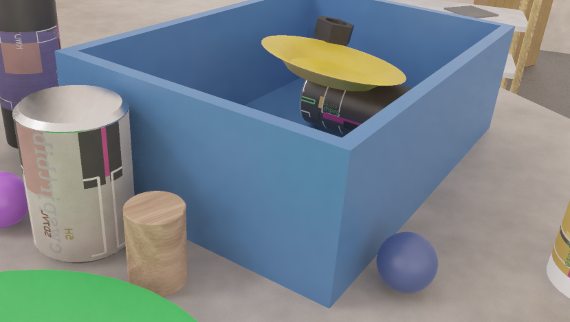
- What depth would a depth sensor at the camera report for the cylinder located at x=156, y=242?
- 0.370 m
- How far away from the viewer does the ball located at x=407, y=262 sit?
- 0.388 m
- I'd like to know the distance between the can located at x=75, y=169 and the plate located at x=333, y=64.
- 0.309 m
- Find the depth of the can located at x=75, y=169.
- 0.378 m
- Depth of the plate located at x=333, y=64 from the viewer?
- 0.603 m
- Is distance camera to point x=36, y=167 smaller than 0.6 m? Answer yes or no.
- yes
